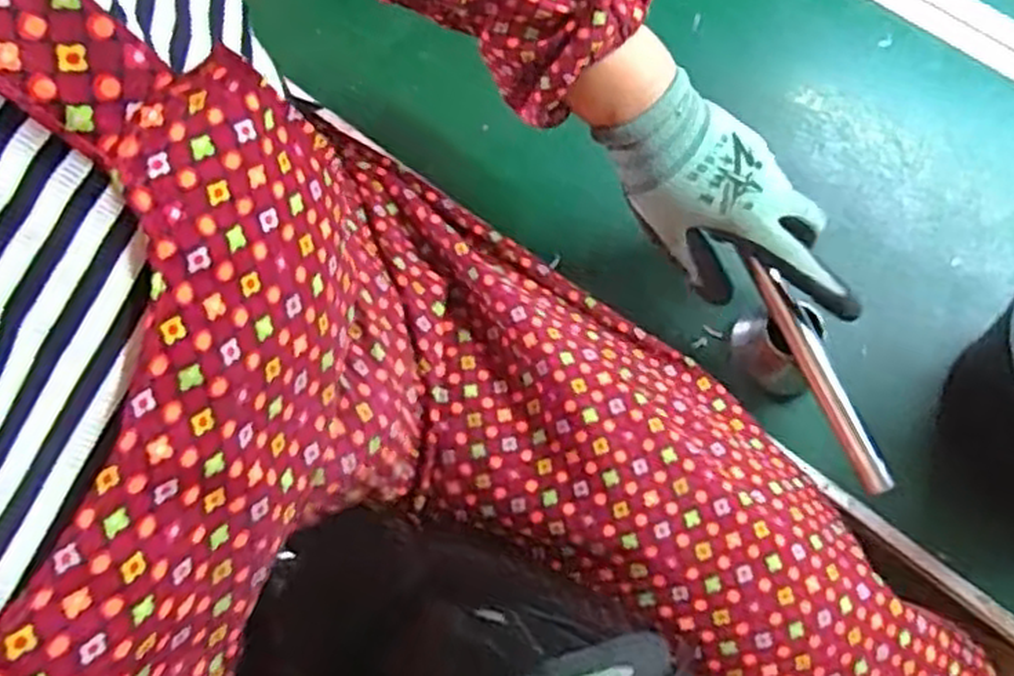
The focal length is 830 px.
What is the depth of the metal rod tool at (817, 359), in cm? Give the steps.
Opposite edges: (752, 254), (886, 492)
Real size across the view: about 15.9 cm
Size in pixels = sqrt((886 - 752)^2 + (492 - 254)^2) = 273 px
Distance from the camera = focal length * real size / size in pixels = 830 * 15.9 / 273 = 48.3 cm
